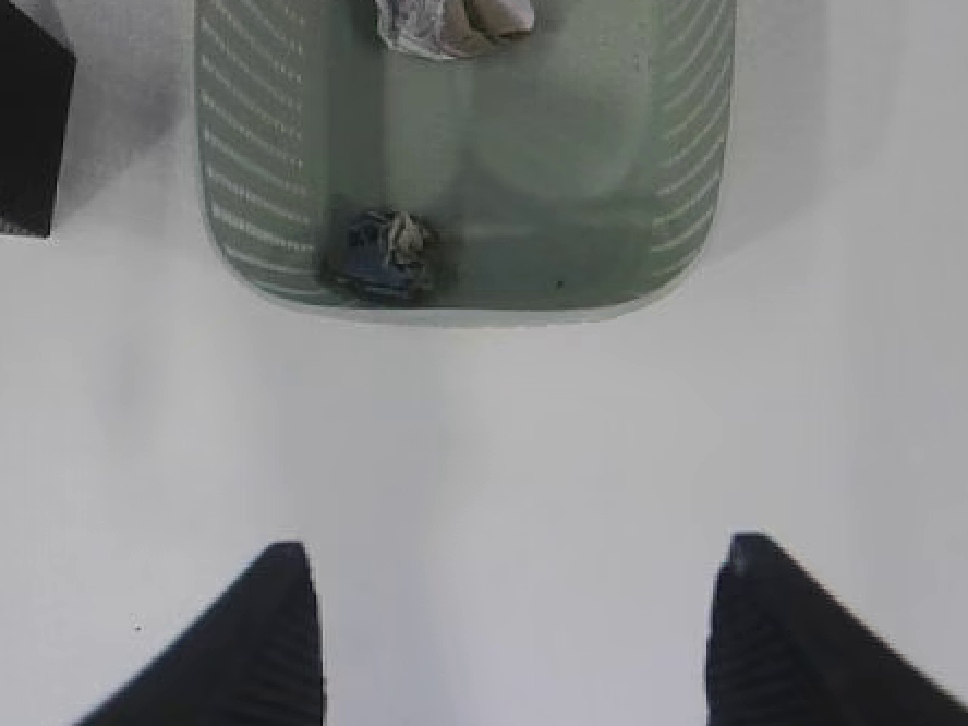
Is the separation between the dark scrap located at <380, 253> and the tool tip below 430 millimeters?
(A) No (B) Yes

B

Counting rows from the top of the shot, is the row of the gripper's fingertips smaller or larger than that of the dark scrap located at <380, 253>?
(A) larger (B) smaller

A

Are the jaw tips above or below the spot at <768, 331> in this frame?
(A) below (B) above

A

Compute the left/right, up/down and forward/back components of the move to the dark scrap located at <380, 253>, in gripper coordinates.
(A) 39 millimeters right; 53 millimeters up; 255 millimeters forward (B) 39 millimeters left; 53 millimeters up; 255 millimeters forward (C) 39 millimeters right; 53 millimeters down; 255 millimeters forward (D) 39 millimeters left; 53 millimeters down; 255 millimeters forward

D

